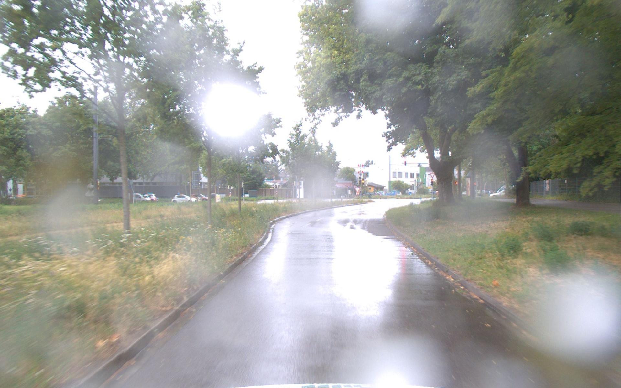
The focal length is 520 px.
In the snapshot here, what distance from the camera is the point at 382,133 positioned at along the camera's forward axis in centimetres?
2474

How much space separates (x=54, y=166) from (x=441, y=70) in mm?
58994

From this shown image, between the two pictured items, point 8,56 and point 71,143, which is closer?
point 8,56

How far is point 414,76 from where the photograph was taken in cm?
1898

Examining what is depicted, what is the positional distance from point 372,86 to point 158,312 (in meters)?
15.6

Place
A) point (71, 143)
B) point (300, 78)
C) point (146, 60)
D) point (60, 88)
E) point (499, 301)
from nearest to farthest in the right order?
point (499, 301) < point (60, 88) < point (146, 60) < point (300, 78) < point (71, 143)

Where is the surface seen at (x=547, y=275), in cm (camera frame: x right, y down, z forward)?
(367, 127, 828)

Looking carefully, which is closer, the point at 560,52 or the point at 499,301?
the point at 499,301

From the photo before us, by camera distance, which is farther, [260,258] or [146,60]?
[260,258]

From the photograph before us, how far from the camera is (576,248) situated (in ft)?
30.4

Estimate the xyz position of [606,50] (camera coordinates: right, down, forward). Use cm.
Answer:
(588, -270, 1055)

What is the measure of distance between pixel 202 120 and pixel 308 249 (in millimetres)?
5236

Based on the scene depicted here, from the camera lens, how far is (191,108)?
15.6 metres

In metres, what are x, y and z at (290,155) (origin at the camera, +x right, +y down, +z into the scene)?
(-2.06, -2.81, 43.62)

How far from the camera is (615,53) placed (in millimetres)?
10553

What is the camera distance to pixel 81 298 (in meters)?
4.88

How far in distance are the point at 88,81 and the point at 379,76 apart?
47.9 feet

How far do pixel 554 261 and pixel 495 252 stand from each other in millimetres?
2637

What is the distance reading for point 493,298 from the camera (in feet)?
24.3

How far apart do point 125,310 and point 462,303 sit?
4499mm

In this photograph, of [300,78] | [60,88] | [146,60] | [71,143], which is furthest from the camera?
[71,143]

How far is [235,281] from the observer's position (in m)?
8.89

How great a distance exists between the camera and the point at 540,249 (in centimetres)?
910
